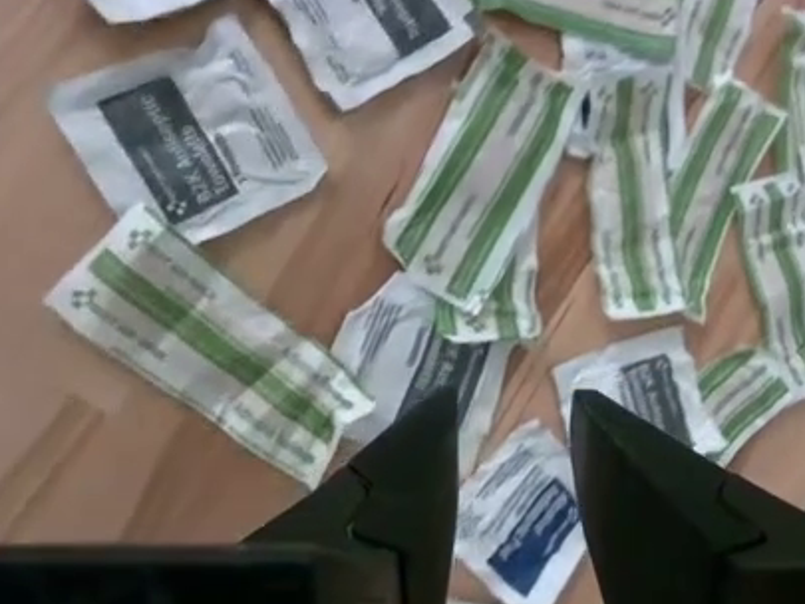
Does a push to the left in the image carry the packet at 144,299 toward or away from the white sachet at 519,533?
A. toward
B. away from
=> B. away from
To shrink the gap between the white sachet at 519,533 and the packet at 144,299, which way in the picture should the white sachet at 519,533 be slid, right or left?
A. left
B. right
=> A. left
